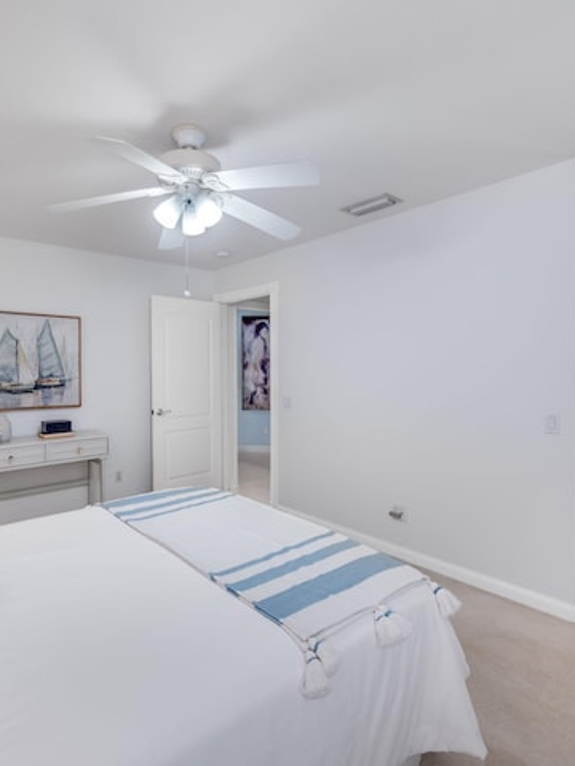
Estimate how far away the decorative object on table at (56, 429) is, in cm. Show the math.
Edges: (40, 429), (72, 426)
Real size ~ 26.6 cm
Apparent size = sqrt((72 - 40)**2 + (429 - 426)**2) = 32 px
Focal length ~ 450 px
Depth = focal length * real size / apparent size = 450 * 26.6 / 32 = 374.1 cm
